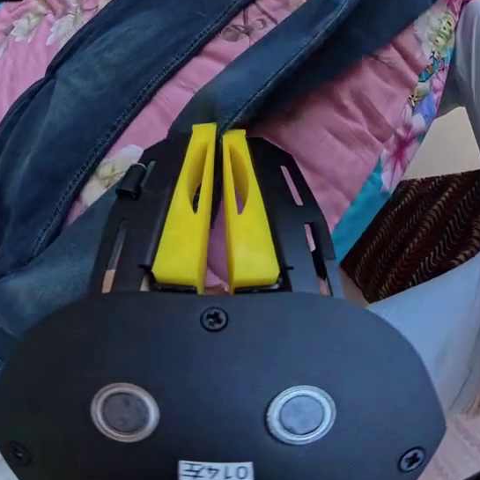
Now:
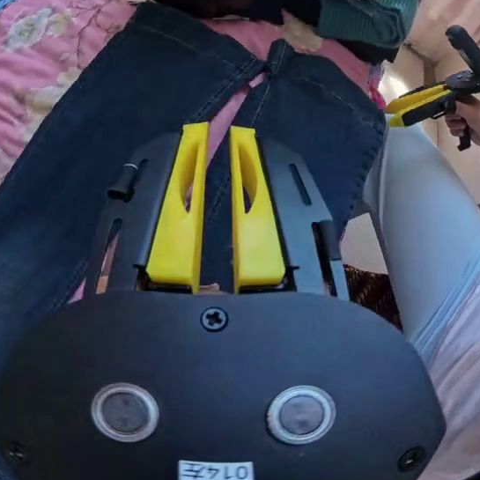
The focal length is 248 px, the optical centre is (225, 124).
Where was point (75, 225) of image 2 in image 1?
[199, 3]
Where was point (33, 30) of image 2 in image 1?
out of view
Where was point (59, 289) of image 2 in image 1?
[170, 58]
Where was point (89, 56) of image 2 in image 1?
out of view
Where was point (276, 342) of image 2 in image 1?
on the gripper
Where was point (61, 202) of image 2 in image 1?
out of view
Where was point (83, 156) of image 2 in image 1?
out of view
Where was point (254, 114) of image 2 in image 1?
out of view
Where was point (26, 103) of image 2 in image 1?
out of view
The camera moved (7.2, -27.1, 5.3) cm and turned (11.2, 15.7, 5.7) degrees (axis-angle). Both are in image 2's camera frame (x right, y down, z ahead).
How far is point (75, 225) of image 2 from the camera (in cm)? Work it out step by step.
In image 1: (199, 3)
Lens distortion: too large to triangulate
Depth by eye ≈ 32.8 cm
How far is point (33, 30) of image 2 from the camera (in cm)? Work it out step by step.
In image 1: out of view, so can't triangulate
Depth by eye ≈ 50.0 cm
